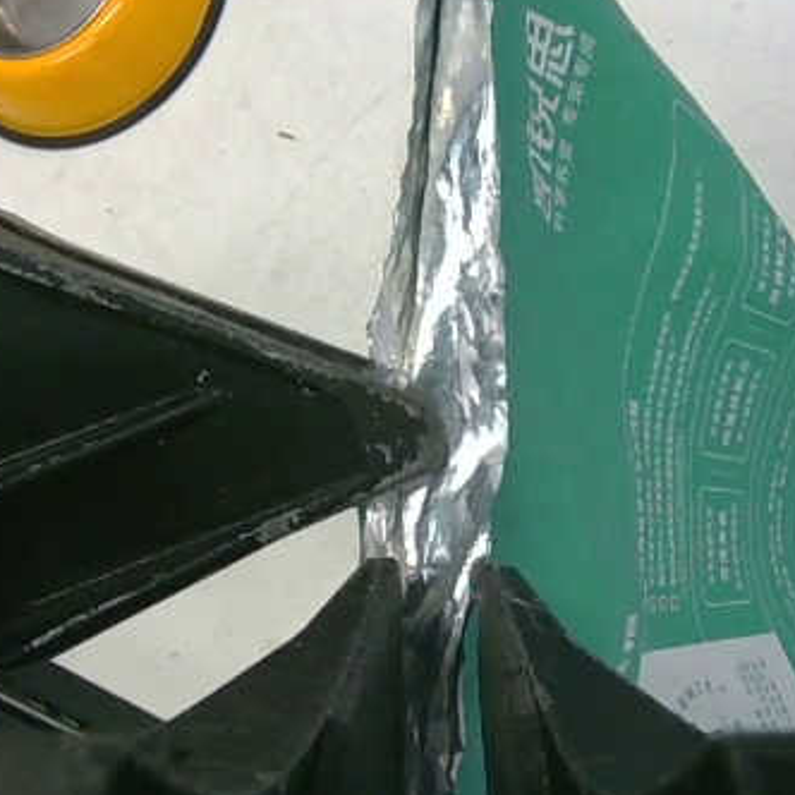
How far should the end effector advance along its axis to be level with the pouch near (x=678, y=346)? 72 mm.
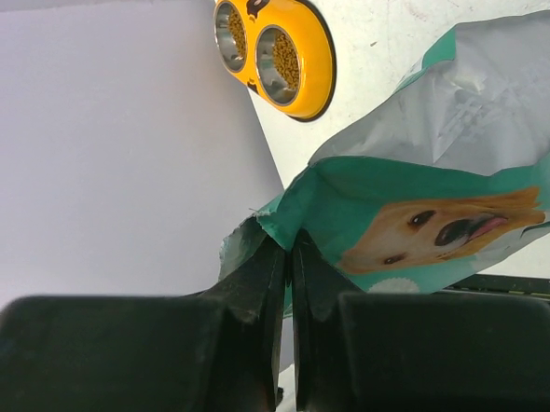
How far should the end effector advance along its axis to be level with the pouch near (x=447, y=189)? 18 mm.
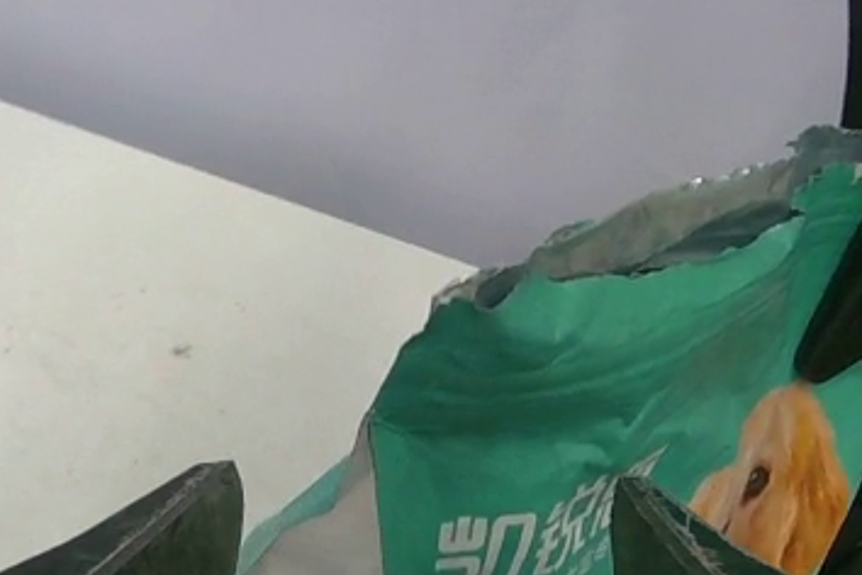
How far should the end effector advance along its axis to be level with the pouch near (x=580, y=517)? 13 mm.
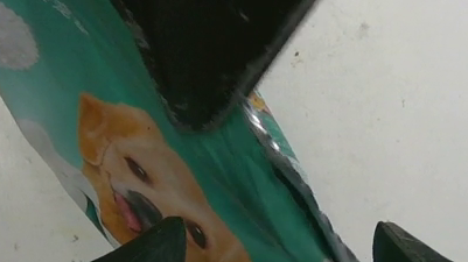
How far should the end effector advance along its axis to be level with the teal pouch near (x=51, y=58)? 80 mm.
